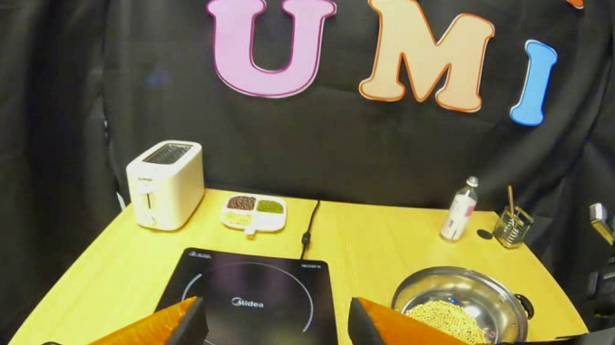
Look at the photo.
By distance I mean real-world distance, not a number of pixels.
spatial distance point <60, 193> to point <504, 191>: 1.39 metres
point <87, 233> / point <299, 6> distance: 0.99 metres
range to point <203, 208>: 0.73 metres
